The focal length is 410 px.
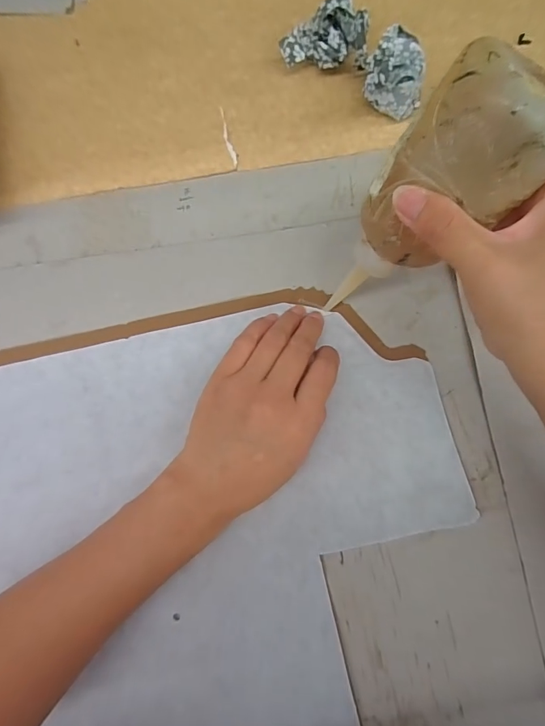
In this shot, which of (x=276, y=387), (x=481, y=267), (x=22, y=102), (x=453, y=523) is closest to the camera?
(x=481, y=267)

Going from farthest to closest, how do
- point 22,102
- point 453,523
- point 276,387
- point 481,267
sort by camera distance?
point 22,102 → point 453,523 → point 276,387 → point 481,267

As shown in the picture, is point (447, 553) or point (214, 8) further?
point (214, 8)

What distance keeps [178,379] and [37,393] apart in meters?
0.102

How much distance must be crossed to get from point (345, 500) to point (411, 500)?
0.148ft

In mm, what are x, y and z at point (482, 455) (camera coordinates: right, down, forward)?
(146, 65, 289)

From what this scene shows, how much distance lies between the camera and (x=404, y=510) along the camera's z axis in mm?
285

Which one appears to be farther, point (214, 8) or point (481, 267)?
point (214, 8)

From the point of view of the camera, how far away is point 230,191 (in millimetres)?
322

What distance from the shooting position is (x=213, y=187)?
1.054ft

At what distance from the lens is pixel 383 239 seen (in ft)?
0.729

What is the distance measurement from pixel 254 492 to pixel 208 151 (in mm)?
254

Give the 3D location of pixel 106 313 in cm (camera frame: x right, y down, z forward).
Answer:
(-12.4, -3.7, 30.7)

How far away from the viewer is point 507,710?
266 millimetres

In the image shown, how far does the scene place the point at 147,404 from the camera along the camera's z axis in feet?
0.975

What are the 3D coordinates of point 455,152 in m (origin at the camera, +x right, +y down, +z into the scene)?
(0.079, -0.091, 0.178)

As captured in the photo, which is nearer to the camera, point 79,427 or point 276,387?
point 276,387

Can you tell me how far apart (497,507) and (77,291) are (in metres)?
0.337

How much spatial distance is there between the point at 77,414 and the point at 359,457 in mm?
202

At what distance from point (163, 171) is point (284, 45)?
0.429 feet

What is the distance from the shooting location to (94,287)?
0.310 metres

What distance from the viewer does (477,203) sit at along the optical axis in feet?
0.622

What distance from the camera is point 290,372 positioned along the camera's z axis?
25.7 centimetres
